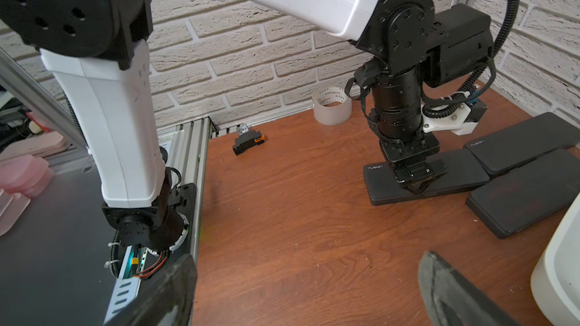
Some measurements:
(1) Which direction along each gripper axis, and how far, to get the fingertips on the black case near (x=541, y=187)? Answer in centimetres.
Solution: 36 right, 13 down, 22 forward
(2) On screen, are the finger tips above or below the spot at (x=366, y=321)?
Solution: above
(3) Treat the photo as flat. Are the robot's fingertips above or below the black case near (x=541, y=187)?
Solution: below
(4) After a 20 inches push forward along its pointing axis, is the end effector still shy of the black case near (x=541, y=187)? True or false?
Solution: false
